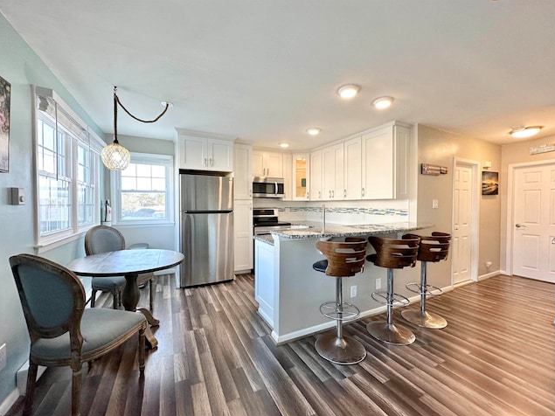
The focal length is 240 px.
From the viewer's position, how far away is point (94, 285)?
2.46m

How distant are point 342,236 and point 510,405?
155 cm

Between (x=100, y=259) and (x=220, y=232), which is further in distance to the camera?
(x=220, y=232)

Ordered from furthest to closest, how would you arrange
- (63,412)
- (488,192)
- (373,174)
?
(488,192)
(373,174)
(63,412)

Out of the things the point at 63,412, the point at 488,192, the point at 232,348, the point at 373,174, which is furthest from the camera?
the point at 488,192

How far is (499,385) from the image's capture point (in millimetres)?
1697

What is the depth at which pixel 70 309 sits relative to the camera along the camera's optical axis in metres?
1.35

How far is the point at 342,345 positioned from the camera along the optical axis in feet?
7.02

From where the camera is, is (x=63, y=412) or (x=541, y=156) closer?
(x=63, y=412)

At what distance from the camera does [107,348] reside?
4.90 ft

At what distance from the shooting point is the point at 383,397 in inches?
62.9

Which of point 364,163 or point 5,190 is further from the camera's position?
point 364,163

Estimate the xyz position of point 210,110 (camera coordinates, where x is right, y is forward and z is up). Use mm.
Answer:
(-782, 2801, 1132)

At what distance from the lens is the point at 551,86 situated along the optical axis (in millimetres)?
2158

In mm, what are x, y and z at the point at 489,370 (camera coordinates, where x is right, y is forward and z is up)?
(1643, 1852, -1261)

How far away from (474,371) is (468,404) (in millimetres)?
410

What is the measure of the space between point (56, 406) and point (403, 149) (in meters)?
4.06

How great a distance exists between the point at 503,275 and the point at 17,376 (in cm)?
630

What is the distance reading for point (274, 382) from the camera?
173cm

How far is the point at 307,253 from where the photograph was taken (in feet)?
7.80

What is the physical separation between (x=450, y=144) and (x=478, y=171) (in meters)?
0.90

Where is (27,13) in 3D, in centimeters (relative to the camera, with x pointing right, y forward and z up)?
(-144, 139, 112)

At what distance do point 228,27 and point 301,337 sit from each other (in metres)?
2.57
